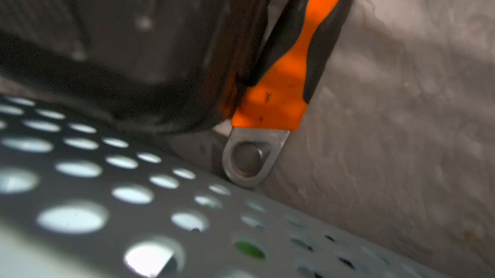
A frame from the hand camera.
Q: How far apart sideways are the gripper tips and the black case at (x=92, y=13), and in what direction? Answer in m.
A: For the black case at (x=92, y=13): 0.034m left.
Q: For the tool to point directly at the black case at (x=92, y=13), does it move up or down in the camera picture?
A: Head up to aim at the black case at (x=92, y=13).
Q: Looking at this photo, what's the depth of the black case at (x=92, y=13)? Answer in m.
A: 0.043m from the camera.
